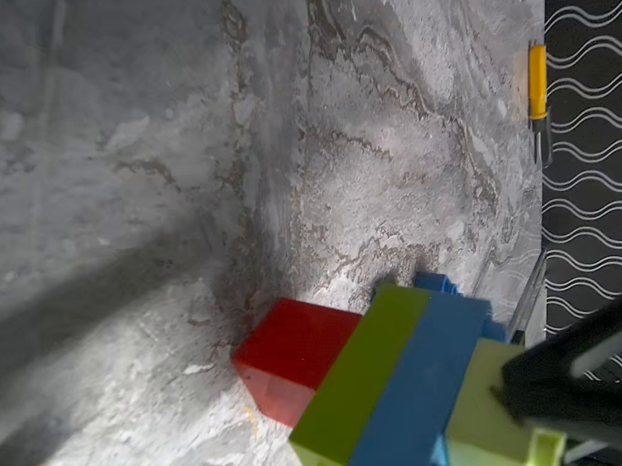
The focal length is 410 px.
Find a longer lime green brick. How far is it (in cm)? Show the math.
Pixel: (512, 452)
Opposite edges: (450, 421), (565, 436)
Size in pixels = sqrt((565 - 450)^2 + (436 - 421)^2) = 116 px
Real size: about 2.8 cm
Depth = focal length * real size / size in pixels = 410 * 2.8 / 116 = 9.9 cm
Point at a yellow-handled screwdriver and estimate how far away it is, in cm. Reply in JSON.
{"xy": [536, 73], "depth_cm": 46.7}
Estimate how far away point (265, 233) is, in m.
0.154
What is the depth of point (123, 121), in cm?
10.8
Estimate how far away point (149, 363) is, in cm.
12.0
